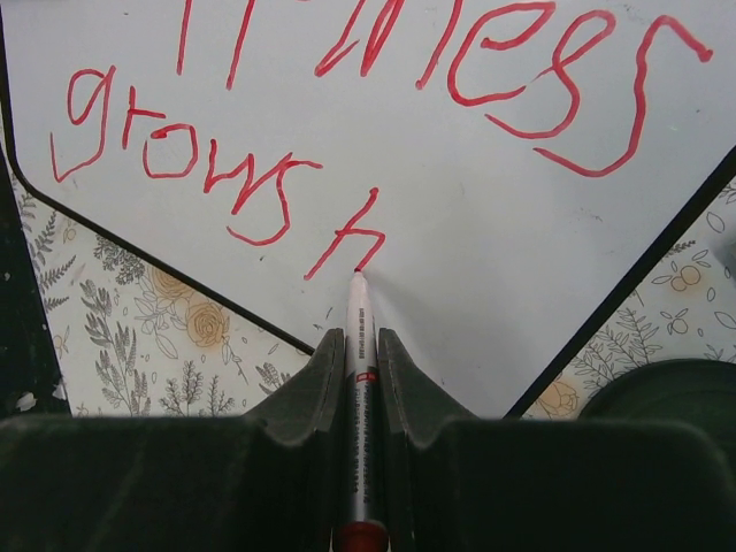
Is the spot at pixel (376, 122) farther from the camera than the red marker at pixel (359, 345), or is it the other way around?
=> It's the spot at pixel (376, 122).
Is the spot at pixel (208, 60) farther from the camera than the spot at pixel (560, 170), or is it the other way around?
=> It's the spot at pixel (208, 60).
How far would I have to move to get from the spot at pixel (468, 306) to the spot at pixel (357, 247) in a straight line?
=> Just about 5.3cm.
